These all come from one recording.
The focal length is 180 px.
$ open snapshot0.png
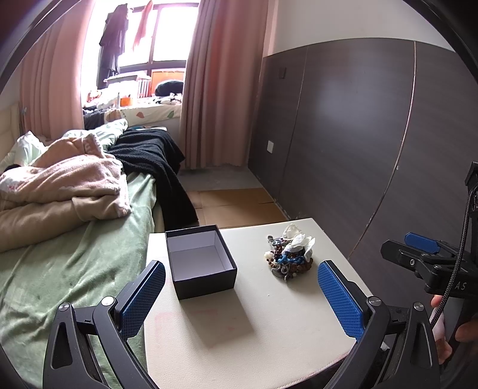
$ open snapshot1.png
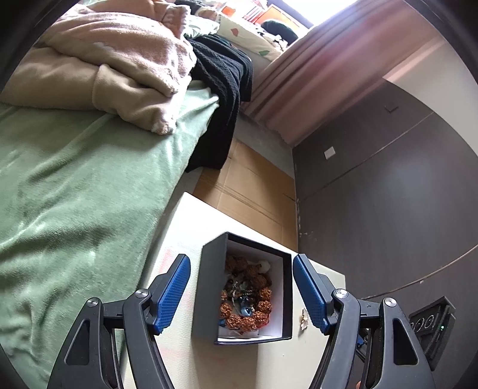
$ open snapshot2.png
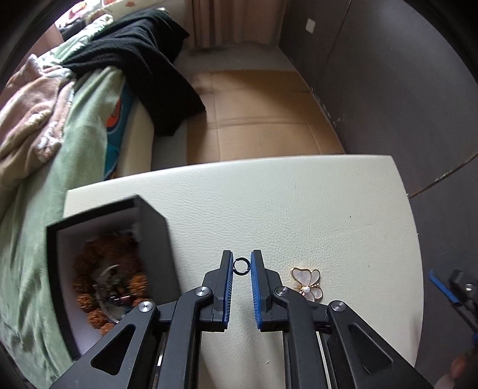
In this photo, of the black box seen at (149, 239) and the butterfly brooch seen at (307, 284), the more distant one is the butterfly brooch.
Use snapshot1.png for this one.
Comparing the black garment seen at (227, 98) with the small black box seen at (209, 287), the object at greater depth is the black garment.
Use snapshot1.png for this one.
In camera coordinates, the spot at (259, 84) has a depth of 1.14 meters.
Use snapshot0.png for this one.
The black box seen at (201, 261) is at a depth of 0.35 meters.
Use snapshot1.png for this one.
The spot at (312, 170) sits 1.28 meters from the camera.
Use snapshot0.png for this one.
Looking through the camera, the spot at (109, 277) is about 0.27 meters away.
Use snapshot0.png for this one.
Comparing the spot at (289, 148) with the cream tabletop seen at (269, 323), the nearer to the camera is the cream tabletop seen at (269, 323).
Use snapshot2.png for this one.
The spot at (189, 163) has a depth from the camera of 0.67 meters.
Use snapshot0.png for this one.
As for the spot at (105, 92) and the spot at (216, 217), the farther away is the spot at (105, 92).
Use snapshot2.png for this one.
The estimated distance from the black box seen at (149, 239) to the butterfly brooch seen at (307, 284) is 0.13 meters.
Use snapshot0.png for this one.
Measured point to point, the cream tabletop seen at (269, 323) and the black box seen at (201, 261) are 0.18 meters apart.
